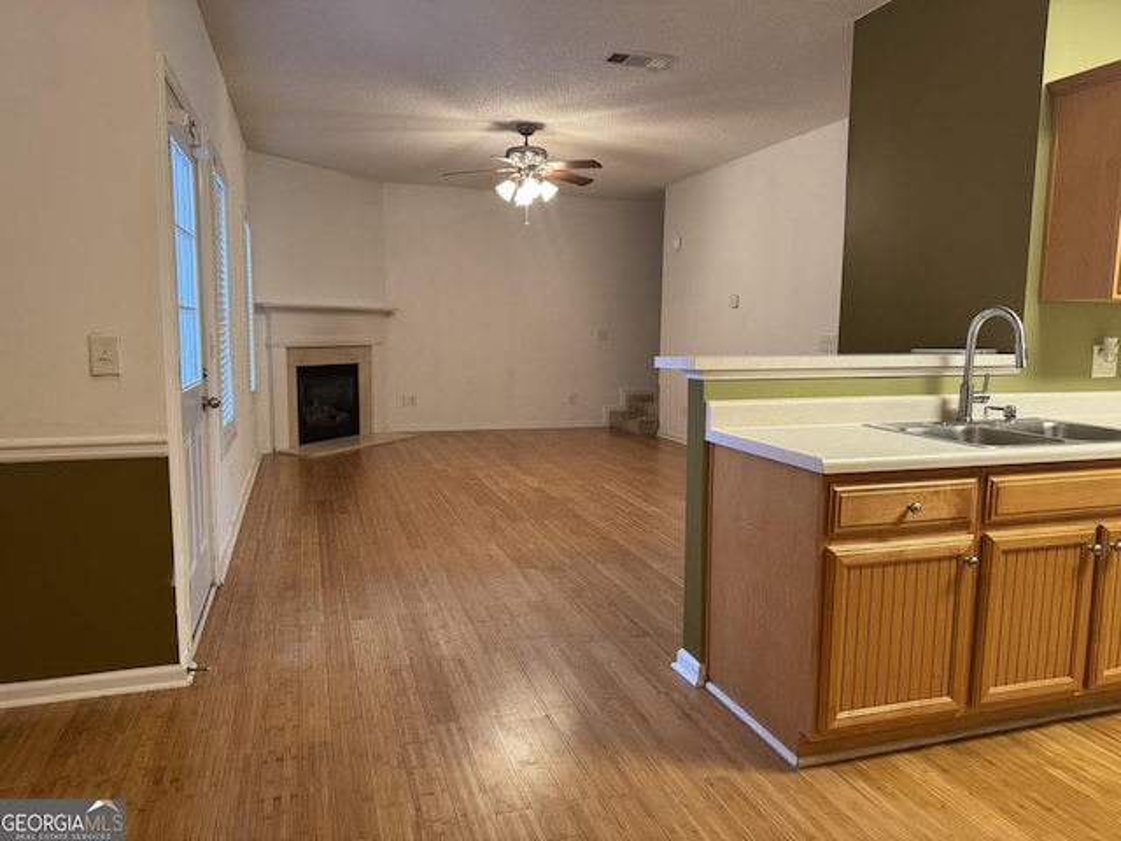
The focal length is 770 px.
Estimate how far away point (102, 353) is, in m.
2.32
